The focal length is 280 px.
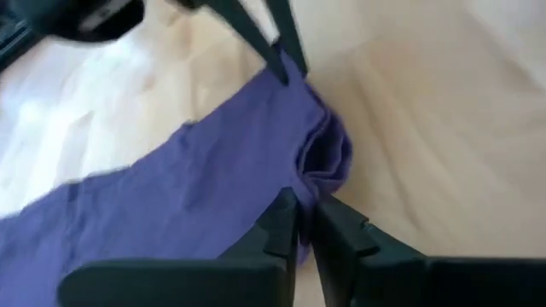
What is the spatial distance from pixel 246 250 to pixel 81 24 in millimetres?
146

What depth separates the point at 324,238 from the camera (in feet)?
0.268

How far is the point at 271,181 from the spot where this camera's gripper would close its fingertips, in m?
0.055

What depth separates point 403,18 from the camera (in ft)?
0.573

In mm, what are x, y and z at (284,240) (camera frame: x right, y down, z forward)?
(2, 20, 65)

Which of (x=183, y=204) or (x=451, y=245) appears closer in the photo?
(x=451, y=245)

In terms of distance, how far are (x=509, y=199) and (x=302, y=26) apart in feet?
0.567

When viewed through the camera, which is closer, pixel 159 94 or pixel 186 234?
pixel 186 234

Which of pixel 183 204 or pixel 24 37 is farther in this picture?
pixel 24 37

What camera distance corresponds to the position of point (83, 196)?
24.5 centimetres

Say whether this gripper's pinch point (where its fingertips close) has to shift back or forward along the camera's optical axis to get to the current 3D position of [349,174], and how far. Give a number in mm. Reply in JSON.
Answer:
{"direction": "forward", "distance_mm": 39}

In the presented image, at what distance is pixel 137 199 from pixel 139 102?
4.35 inches

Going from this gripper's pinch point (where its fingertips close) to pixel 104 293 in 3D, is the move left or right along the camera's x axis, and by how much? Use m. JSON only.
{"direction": "left", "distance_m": 0.032}

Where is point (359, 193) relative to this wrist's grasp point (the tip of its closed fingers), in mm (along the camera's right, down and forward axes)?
(34, 0, 35)

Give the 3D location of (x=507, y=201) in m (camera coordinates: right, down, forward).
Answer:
(0.098, 0.019, 0.115)

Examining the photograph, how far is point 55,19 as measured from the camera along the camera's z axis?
12.9 cm

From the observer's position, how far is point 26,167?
329 mm

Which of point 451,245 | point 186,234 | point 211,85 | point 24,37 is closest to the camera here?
point 451,245

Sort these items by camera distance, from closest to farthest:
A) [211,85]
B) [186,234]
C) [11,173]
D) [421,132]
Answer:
1. [421,132]
2. [186,234]
3. [211,85]
4. [11,173]

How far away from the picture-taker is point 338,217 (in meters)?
0.078

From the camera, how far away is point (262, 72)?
0.635ft

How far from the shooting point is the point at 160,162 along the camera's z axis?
0.708 ft

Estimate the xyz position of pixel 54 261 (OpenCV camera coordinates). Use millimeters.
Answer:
(-185, 88, 228)

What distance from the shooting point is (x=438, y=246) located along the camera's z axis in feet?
0.393

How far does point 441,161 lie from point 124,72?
0.327 metres

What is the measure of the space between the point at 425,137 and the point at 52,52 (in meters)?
0.582

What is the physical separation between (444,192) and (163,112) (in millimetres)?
224
